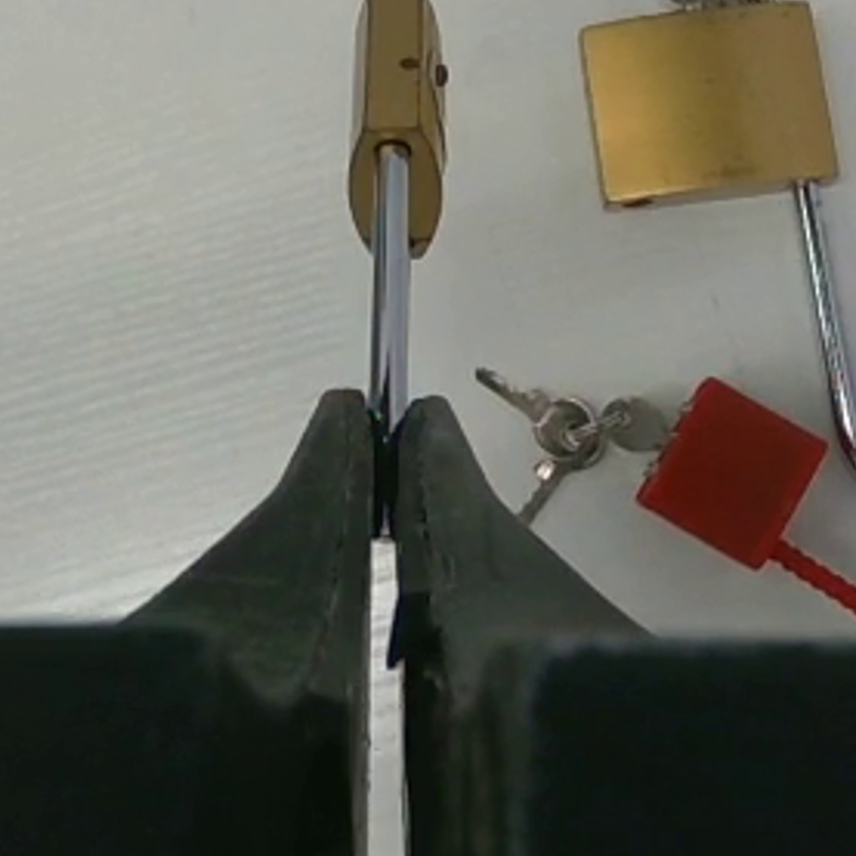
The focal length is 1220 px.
**Question:** How wide do my fingers need to spread to hold the red plastic block?
**Answer:** Approx. 3.1 centimeters.

**Question:** What's the z-distance of the red plastic block from the camera?
**Answer:** Approx. 26.8 centimeters.

